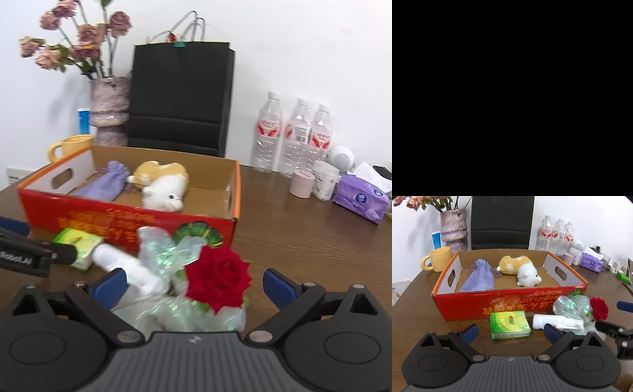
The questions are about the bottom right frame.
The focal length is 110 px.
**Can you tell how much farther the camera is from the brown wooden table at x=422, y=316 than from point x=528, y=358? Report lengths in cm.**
14.4 cm

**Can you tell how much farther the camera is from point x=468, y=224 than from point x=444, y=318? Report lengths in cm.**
25.4 cm

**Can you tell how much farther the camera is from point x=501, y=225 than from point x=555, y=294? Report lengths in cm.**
18.0 cm

